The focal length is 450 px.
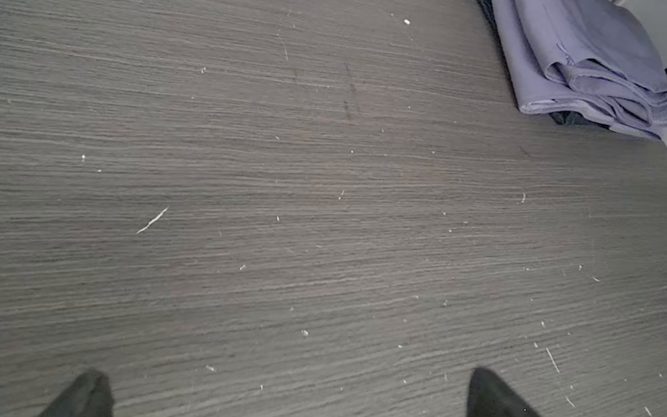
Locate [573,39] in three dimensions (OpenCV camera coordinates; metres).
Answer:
(0.265, -0.179, 0.514)

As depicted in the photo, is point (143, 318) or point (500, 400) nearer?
point (500, 400)

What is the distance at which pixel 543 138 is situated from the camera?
20.33 inches

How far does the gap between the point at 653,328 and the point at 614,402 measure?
0.346 feet

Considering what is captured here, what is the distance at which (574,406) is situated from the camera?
1.216 feet

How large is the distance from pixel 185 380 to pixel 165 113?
162mm

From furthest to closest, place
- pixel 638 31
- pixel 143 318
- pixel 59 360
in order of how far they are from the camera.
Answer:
pixel 638 31, pixel 143 318, pixel 59 360

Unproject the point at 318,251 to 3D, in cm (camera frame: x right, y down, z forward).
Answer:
(-1.2, 2.6, 31.6)

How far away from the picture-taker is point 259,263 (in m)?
0.290

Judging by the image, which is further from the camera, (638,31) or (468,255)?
(638,31)

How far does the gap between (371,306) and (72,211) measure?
0.651 feet

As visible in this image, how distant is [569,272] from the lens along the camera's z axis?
1.427 feet

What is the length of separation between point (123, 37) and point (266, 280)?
0.197m

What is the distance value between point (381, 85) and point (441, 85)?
82 mm

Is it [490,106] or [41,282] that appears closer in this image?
[41,282]

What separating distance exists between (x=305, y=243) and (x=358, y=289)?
0.046 meters

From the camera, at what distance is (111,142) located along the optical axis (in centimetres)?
27.0

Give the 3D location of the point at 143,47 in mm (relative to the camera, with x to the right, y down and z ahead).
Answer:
(-143, -113, 310)

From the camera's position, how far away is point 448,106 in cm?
45.9

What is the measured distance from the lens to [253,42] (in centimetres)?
36.8

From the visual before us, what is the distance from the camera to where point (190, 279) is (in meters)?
0.264

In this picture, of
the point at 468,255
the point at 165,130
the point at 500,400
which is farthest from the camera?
the point at 468,255

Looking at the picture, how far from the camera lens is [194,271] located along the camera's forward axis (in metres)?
0.266
